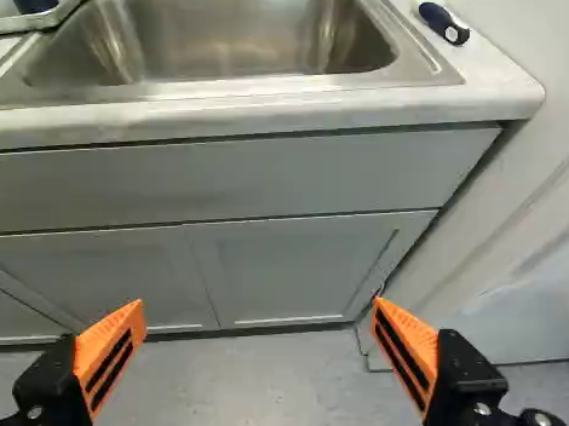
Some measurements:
(1) Let me know the depth of the cabinet doors @ (281,272).
Solution: 665mm
(2) depth check: the sink @ (234,49) beyond point (63,360)?
Solution: Yes
(3) Need depth of point (187,219) from the camera.
Solution: 471mm
(4) Point (40,84) vs point (488,206): is the first one nearer the camera?
Solution: Yes
(5) Hey, which is nearer the camera, point (126,183) or point (437,17)?
Solution: Point (126,183)
(6) Can you tell how far point (521,240) is from the camera?
Solution: 423mm
(7) Estimate the true distance between the cabinet doors @ (281,272) and the sink @ (234,49).
Solution: 546mm
(8) What is the true 3D distance from point (126,183) to point (488,206)?
Solution: 539mm
